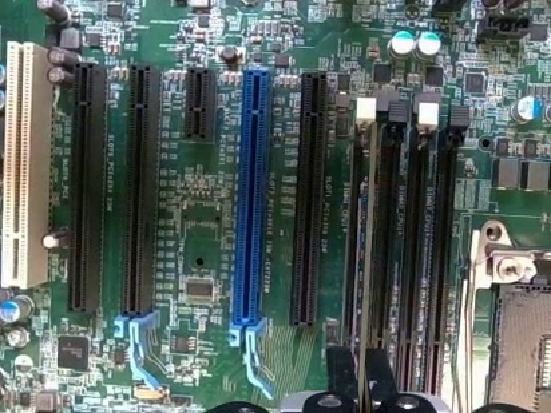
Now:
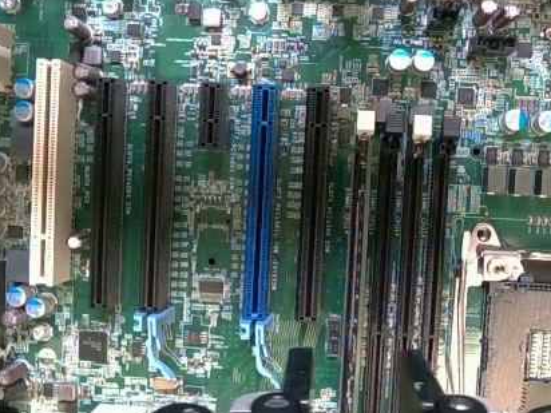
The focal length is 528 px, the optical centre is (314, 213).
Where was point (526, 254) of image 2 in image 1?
[539, 254]
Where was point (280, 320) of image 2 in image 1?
[273, 325]
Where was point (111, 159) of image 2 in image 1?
[91, 151]
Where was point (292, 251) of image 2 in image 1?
[286, 251]
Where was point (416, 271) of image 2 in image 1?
[420, 273]
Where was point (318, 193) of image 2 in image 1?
[315, 187]
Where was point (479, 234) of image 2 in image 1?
[488, 232]
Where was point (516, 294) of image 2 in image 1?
[529, 297]
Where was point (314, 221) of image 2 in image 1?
[310, 218]
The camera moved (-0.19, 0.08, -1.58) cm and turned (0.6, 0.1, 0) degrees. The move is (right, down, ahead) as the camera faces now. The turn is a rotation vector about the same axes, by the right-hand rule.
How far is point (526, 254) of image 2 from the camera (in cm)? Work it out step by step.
Same point in image 1: (539, 254)
Lens distortion: small
Corrected for the turn = (539, 254) rotated by (-0.6, -0.1, 0) degrees = (538, 260)
Disparity in x = 538 - 526 = 12 px
Pixels from centre = 538 - 314 = 224 px
Depth = (focal length · move right - pixels from centre · move ahead) / disparity = (528 · (-0.19) - 224 · (-1.58)) / 12 = (-100.32 - (-353.92)) / 12 = 253.6 / 12 = 21.1 cm
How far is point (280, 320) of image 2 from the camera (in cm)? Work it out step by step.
Same point in image 1: (273, 325)
Lens distortion: small
Corrected for the turn = (273, 325) rotated by (-0.6, -0.1, 0) degrees = (272, 331)
Disparity in y = 331 - 320 = 11 px
Pixels from centre = 331 - 213 = 118 px
Depth = (focal length · move down - pixels from centre · move ahead) / disparity = (528 · 0.08 - 118 · (-1.58)) / 11 = (42.24 - (-186.44)) / 11 = 228.68 / 11 = 20.8 cm
